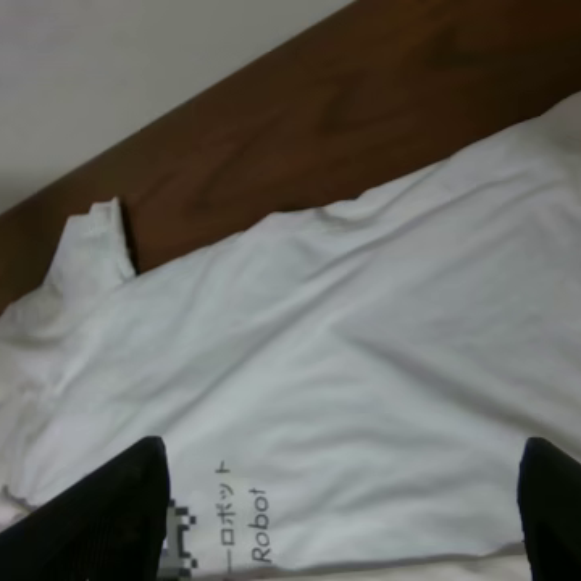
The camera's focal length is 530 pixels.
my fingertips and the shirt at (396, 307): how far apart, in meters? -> Around 0.251 m to the shirt at (396, 307).
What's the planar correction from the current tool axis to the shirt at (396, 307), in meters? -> Move 0.034 m right and 0.082 m down.
